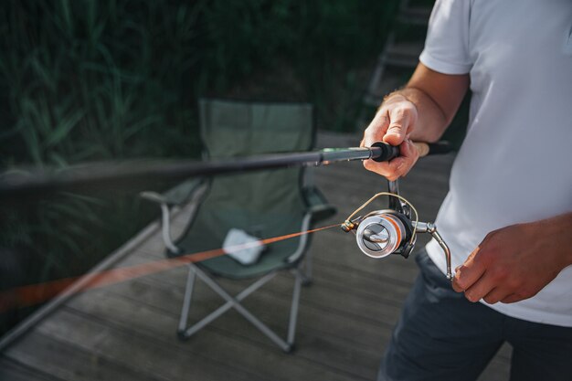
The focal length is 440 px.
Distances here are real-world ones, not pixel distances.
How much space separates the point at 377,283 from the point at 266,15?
3492mm

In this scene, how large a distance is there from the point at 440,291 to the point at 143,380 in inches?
57.4

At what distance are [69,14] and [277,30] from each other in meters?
2.23

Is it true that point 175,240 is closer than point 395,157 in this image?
No

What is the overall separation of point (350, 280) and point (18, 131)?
8.37ft

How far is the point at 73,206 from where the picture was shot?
10.6 feet

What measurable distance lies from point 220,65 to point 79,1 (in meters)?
1.44

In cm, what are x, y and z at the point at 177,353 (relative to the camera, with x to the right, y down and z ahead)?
(-52, 78, 208)

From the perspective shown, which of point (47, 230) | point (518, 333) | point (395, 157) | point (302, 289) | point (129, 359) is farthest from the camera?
point (47, 230)

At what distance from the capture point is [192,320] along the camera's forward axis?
227 centimetres

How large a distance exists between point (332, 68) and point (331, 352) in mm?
3886

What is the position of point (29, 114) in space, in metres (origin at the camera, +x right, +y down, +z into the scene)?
(-1.81, -0.54, 3.09)

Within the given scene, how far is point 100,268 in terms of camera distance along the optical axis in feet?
8.42

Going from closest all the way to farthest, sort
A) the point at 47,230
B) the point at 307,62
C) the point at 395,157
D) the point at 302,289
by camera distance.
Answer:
the point at 395,157
the point at 302,289
the point at 47,230
the point at 307,62

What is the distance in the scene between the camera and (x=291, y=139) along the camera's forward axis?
2689 mm

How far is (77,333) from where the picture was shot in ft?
7.13

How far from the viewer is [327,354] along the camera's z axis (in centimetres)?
209

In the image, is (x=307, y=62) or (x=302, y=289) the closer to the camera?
(x=302, y=289)

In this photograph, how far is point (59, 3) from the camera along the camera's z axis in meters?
3.21

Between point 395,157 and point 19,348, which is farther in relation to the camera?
point 19,348

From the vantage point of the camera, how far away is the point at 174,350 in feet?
6.88

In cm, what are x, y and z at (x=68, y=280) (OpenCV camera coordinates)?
(-133, 55, 269)

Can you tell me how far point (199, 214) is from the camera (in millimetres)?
2578
